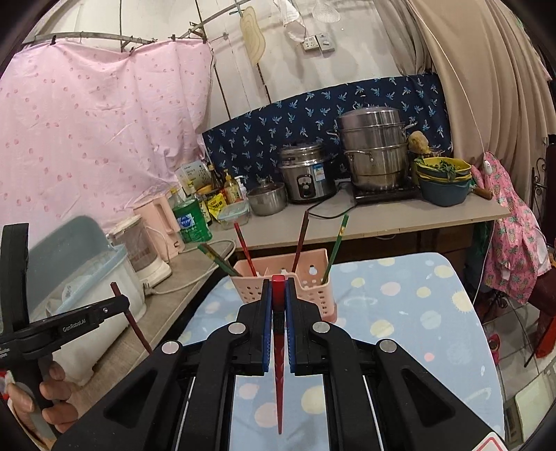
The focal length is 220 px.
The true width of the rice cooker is 225 millimetres.
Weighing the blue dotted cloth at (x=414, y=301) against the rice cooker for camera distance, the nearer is the blue dotted cloth.
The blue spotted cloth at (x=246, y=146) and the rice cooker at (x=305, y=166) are 509 millimetres apart.
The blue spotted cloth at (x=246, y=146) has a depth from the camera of 1220 millimetres.
